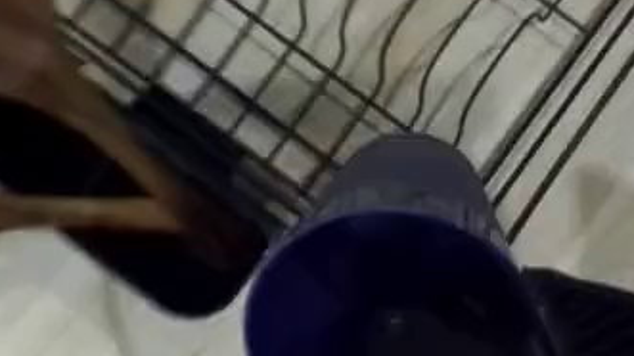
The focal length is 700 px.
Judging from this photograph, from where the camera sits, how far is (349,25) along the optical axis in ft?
1.403

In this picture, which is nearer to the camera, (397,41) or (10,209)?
(10,209)

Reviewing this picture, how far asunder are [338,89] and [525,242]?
5.74 inches

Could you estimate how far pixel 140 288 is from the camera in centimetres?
28.6

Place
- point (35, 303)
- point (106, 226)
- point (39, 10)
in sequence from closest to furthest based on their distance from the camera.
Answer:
point (39, 10) → point (106, 226) → point (35, 303)

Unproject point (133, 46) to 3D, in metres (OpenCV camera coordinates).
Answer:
(-0.108, -0.077, 0.426)

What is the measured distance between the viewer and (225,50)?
16.76 inches

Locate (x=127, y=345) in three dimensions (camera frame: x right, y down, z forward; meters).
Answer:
(-0.110, 0.098, 0.407)

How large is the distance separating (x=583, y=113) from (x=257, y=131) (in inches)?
7.79

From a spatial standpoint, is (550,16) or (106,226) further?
(550,16)

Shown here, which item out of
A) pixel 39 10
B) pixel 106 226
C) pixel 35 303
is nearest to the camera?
pixel 39 10

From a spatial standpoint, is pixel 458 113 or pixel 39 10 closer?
pixel 39 10

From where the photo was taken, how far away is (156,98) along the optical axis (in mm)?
388

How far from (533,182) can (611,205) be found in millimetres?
50

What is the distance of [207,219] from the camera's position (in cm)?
32.7

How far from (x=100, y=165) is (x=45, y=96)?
6.9cm

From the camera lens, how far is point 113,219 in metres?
0.298

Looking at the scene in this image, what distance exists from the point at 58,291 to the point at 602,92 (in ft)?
1.136

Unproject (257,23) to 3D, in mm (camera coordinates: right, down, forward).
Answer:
(-35, -91, 428)

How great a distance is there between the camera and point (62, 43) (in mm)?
263

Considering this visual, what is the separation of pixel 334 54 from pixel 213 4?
78mm

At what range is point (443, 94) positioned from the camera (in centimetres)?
42.2

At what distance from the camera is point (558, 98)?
1.387 feet
